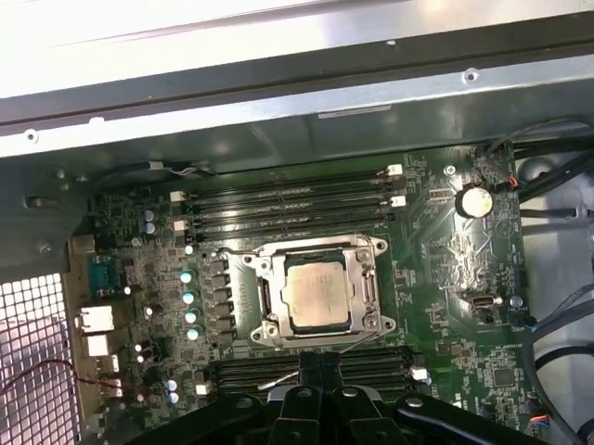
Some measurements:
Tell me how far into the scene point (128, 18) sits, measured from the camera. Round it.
12 inches
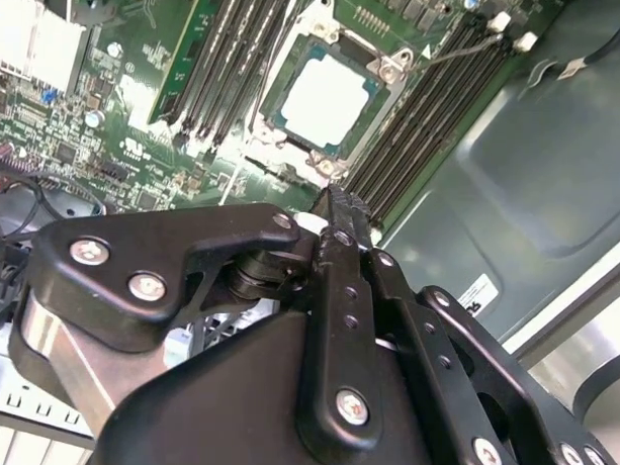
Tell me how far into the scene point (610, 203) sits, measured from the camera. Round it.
6 inches
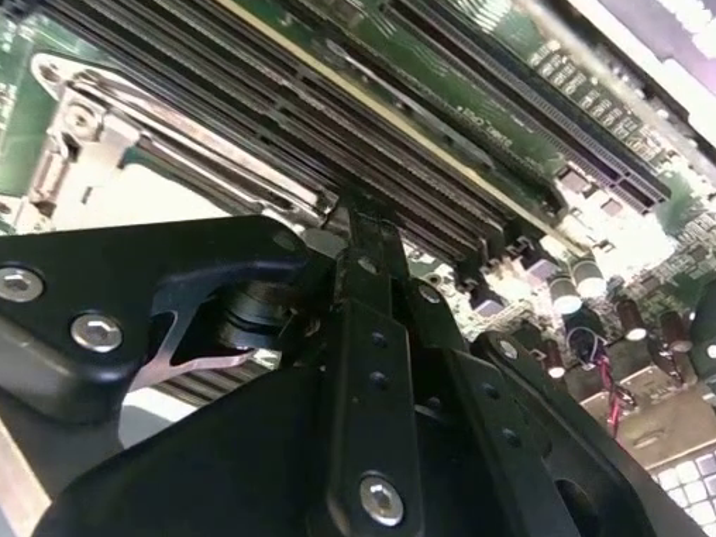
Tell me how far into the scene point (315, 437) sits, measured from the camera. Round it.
3 inches
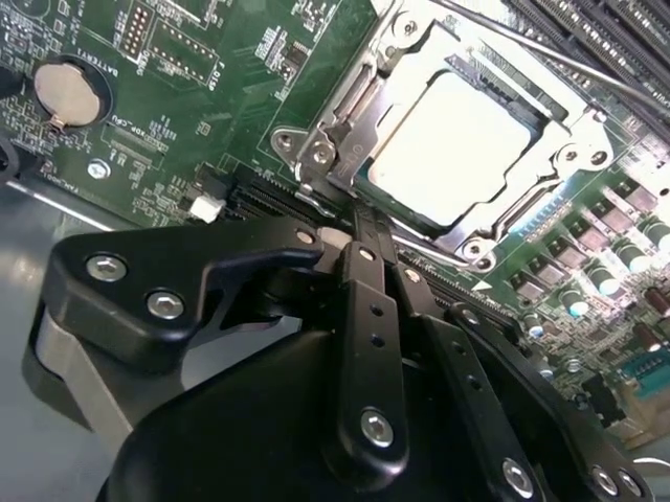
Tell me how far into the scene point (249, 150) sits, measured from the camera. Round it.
6 inches
